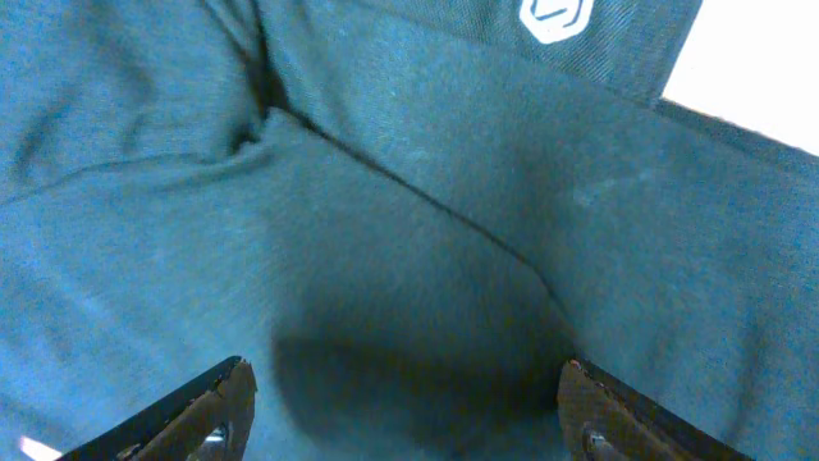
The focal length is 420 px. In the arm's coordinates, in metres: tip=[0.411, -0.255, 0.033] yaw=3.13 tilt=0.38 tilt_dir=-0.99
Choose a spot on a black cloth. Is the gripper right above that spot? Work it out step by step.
Black cloth: pixel (371, 196)
Where the gripper would land: (418, 352)
Gap right in the image: about -0.013 m
Gap up in the image: about 0.041 m
Image right, in the arm's axes = (cos(yaw), sin(yaw)) = (cos(3.13), sin(3.13)) = (-1.000, 0.012)
Image up, in the arm's axes = (-sin(yaw), cos(yaw)) = (-0.012, -1.000)
Move = gap right * image right + gap up * image up = -0.013 * (-1.000, 0.012) + 0.041 * (-0.012, -1.000) = (0.013, -0.041) m
Target = tip + move = (0.411, -0.255) + (0.013, -0.041) = (0.424, -0.296) m
Length of the move = sqrt(0.013^2 + (-0.041)^2) = 0.043 m
Lined up (within 0.02 m)? 0.043 >= 0.02, so no
